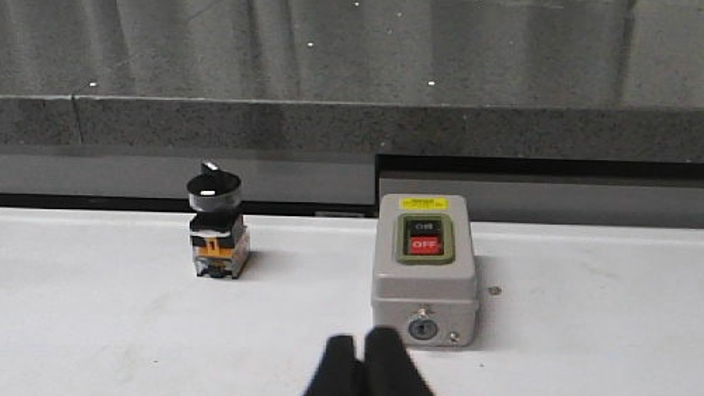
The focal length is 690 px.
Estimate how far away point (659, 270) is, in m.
0.47
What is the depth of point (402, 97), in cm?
50.3
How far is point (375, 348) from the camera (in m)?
0.10
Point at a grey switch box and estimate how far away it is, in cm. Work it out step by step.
Location: (425, 268)
Endpoints: (374, 270), (474, 270)
Apparent size = 474 - 374 = 100 px
Actual size: about 5.5 cm
Distance = focal length * actual size / apparent size = 690 * 5.5 / 100 = 38.0 cm
